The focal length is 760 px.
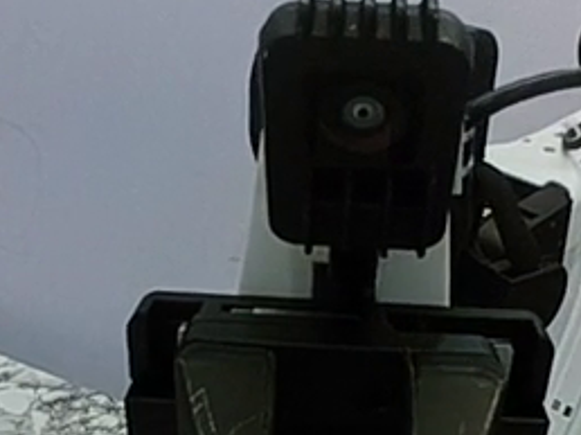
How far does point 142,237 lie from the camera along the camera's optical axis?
806mm

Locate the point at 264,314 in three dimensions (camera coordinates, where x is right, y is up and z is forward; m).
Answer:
(-0.006, -0.023, 0.178)

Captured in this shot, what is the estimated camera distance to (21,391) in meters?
0.738

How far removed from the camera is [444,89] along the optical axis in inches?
5.14

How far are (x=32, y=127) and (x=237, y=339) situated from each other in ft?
2.359

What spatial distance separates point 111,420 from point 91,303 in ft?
0.499

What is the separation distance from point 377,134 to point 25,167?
0.755 meters

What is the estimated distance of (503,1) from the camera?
0.695 m

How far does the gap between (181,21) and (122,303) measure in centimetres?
31.0

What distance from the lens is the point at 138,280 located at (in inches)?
32.04

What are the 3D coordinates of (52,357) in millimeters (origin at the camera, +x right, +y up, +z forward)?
(-280, -160, 852)

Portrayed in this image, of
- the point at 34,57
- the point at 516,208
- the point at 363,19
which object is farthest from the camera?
the point at 34,57

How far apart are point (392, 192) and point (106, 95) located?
0.689 metres

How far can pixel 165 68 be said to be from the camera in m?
0.773

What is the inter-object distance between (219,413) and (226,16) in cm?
65.4

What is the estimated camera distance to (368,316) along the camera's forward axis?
179mm

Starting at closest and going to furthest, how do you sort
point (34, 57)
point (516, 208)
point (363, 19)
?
point (363, 19) < point (516, 208) < point (34, 57)

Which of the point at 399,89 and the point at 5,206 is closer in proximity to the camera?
the point at 399,89

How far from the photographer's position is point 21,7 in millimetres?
796

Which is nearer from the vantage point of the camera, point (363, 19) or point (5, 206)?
point (363, 19)

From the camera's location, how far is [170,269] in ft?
2.640

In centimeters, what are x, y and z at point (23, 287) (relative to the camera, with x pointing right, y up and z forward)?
(-31.1, -7.7, 84.6)

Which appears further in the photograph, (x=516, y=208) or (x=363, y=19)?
(x=516, y=208)
